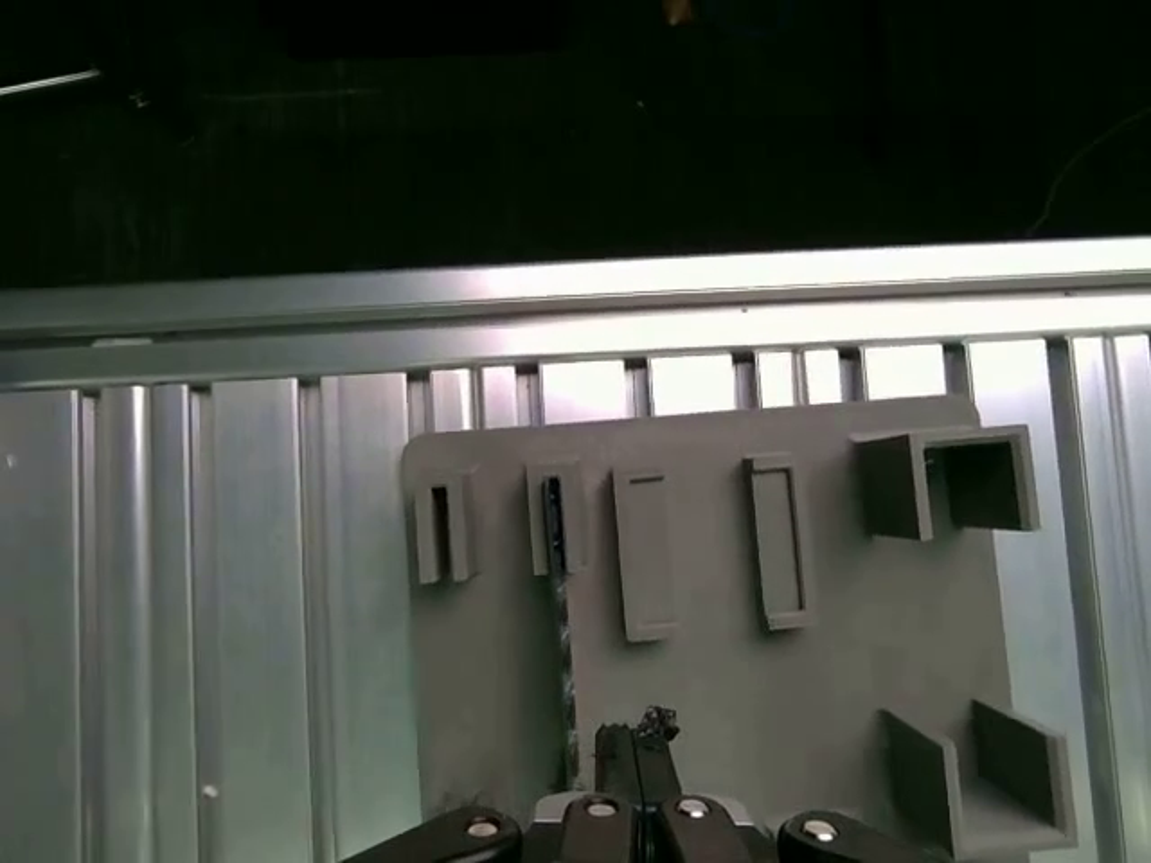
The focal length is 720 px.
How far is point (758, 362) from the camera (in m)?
0.26
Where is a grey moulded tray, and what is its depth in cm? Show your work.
Position in the image: (781, 579)
Edges: (417, 662), (1003, 626)
Span in pixels = sqrt((1003 - 417)^2 + (662 - 626)^2) = 587 px
True span: about 20.7 cm
Depth = focal length * true span / span in pixels = 720 * 20.7 / 587 = 25.4 cm
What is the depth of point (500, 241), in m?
1.05
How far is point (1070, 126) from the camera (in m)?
1.09
